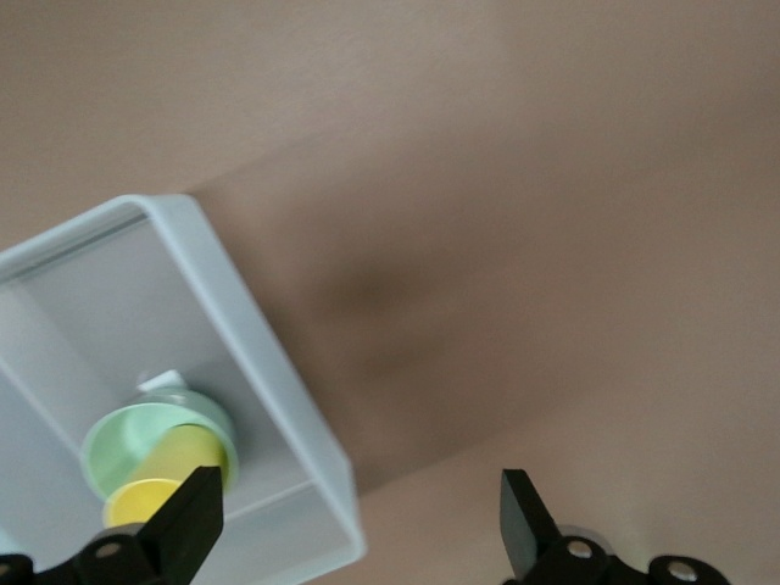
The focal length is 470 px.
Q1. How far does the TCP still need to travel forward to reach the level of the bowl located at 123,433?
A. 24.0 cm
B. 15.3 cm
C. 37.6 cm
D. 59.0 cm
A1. A

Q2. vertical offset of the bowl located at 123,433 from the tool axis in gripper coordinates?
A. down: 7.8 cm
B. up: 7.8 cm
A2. A

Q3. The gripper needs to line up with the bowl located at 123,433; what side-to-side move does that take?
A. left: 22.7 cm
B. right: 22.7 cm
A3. A

